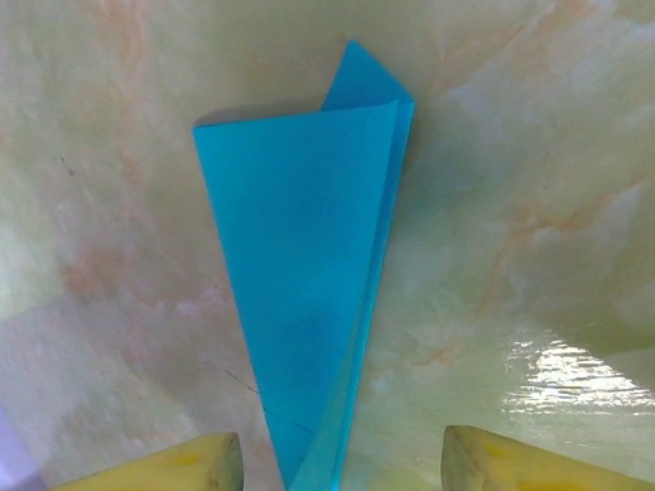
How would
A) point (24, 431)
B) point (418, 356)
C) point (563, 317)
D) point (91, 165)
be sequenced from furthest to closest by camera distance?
point (24, 431), point (91, 165), point (418, 356), point (563, 317)

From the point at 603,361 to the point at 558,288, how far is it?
0.68 inches

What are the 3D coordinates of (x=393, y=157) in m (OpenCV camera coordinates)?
(0.014, -0.019, 0.109)

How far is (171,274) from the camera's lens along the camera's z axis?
0.194m

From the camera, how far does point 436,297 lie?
116 mm

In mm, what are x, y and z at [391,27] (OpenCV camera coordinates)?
(13, -44, 99)

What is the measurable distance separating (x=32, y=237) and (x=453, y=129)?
26.6 cm

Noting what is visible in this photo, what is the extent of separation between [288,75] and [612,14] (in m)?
0.070

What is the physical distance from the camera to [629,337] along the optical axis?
3.59 inches

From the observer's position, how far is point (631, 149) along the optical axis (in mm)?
80

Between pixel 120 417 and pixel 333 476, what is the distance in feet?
0.630

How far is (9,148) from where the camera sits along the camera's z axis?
251mm

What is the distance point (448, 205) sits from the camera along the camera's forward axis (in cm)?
10.6

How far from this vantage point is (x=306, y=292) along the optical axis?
143 millimetres

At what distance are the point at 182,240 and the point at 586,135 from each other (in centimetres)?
13.7

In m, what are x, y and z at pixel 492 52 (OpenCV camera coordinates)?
(0.030, -0.035, 0.089)

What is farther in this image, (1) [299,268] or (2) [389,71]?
(1) [299,268]

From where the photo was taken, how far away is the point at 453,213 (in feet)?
0.346

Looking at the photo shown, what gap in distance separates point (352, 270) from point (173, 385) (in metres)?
0.145

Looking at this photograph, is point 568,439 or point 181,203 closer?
point 568,439

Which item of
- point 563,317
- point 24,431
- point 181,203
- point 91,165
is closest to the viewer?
point 563,317

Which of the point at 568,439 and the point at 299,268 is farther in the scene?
the point at 299,268

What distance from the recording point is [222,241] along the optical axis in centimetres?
15.9
